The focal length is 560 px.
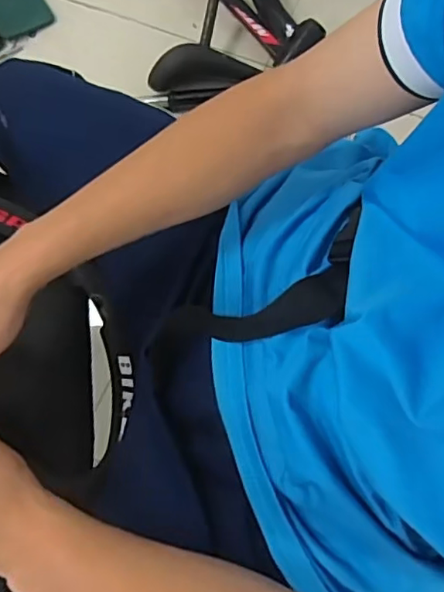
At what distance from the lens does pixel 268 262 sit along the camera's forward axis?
44.2 cm

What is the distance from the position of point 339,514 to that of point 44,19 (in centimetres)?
118.9

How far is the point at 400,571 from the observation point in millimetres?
403

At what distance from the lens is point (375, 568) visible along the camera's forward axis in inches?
16.06

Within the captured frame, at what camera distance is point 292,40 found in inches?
42.21

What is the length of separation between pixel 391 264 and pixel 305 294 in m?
0.06

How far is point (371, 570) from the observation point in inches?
16.20

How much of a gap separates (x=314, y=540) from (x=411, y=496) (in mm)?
107

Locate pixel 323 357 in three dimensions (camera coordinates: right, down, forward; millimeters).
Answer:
(70, 36, 380)

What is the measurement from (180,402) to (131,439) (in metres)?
0.06

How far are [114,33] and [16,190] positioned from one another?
2.332ft

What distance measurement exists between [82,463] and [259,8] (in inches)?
36.41

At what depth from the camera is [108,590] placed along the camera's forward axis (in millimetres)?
358

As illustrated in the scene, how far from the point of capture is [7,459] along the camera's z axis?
0.42 metres

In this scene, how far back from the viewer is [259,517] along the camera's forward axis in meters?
0.44

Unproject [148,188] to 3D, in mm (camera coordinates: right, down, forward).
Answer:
(-49, -79, 397)

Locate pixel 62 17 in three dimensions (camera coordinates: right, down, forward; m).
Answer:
(-0.350, -0.625, 1.202)

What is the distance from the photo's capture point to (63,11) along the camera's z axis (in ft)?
3.93
